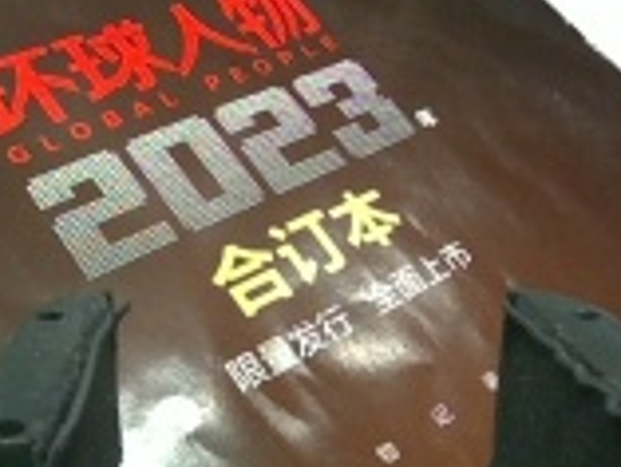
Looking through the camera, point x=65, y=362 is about 8.2 centimetres away.
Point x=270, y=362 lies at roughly 14.2 centimetres from the camera.
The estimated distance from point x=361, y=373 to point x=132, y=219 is 4.8 centimetres.
